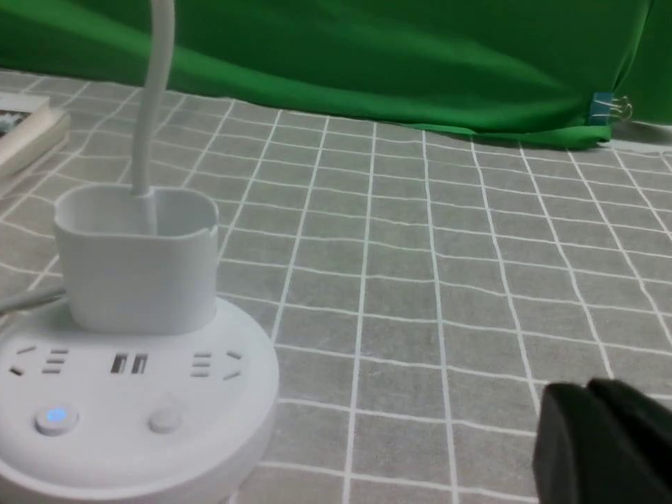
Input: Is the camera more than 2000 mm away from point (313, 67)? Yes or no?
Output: no
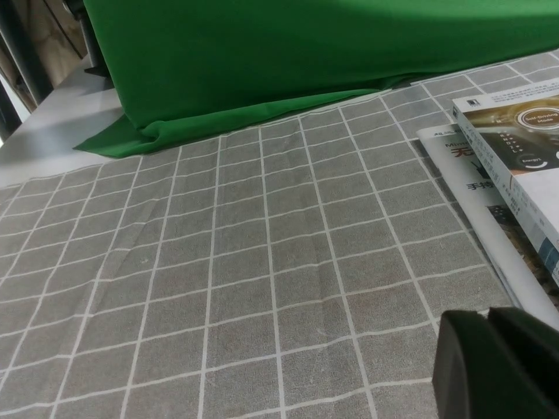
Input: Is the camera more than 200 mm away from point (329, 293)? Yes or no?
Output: yes
